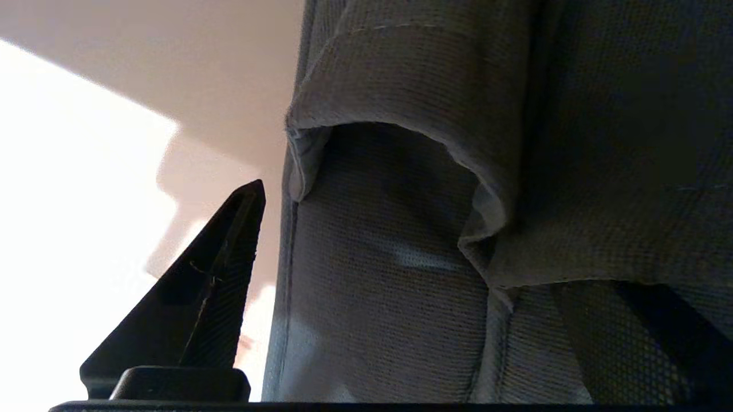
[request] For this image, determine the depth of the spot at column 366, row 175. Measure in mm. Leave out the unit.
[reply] 112
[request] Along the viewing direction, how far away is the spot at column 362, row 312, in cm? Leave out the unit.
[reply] 11.2
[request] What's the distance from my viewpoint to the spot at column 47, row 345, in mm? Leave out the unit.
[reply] 260
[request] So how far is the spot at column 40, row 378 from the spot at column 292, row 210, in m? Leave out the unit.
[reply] 0.282
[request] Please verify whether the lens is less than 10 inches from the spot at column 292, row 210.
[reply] yes
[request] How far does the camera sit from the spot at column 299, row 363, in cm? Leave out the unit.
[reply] 12.2
